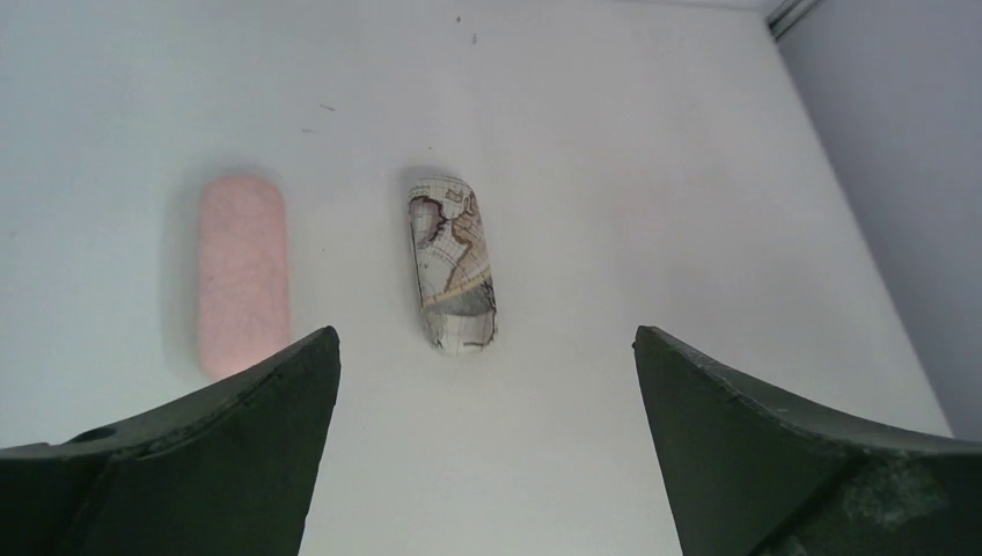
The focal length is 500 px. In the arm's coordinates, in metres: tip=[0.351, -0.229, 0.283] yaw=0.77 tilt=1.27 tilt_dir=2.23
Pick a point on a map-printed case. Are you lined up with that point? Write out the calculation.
Map-printed case: pixel (455, 283)
Going straight down, the gripper lands at: (382, 425)
Error right in the image ≈ 0.045 m
Error up in the image ≈ 0.108 m
Image right, in the arm's axes = (cos(yaw), sin(yaw)) = (cos(0.77), sin(0.77)) = (0.718, 0.696)
Image up, in the arm's axes = (-sin(yaw), cos(yaw)) = (-0.696, 0.718)
Move = error right × image right + error up × image up = 0.045 × (0.718, 0.696) + 0.108 × (-0.696, 0.718) = (-0.043, 0.109) m
New position = tip + move = (0.351, -0.229) + (-0.043, 0.109) = (0.308, -0.120) m
Distance to move = √((-0.043)² + 0.109²) = 0.117 m
Lined up (within 0.02 m)? 0.117 ≥ 0.02, so no
